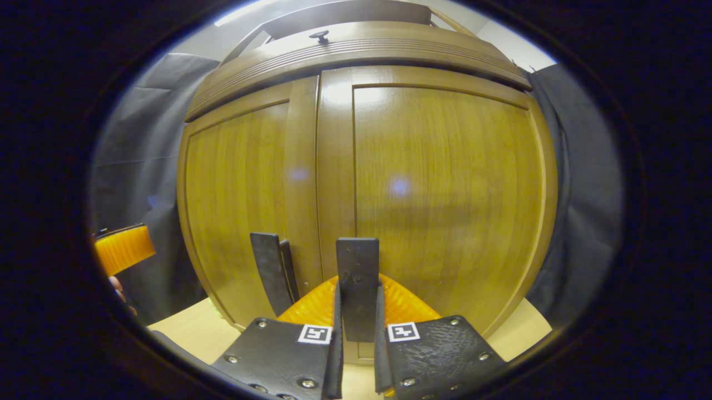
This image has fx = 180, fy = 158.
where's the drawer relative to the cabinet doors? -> The drawer is directly above the two cabinet doors.
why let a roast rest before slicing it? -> Resting lets the juices settle so less runs out when you cut it.
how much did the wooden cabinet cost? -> Can't tell from a photo.
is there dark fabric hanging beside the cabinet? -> Yes, on both sides.
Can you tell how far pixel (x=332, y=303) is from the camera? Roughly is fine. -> 10 centimetres
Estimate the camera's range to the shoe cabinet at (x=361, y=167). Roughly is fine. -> 16 centimetres
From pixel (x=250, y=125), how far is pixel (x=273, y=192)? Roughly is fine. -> 10 centimetres
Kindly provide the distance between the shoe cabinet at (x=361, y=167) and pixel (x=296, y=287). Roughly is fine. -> 16 centimetres
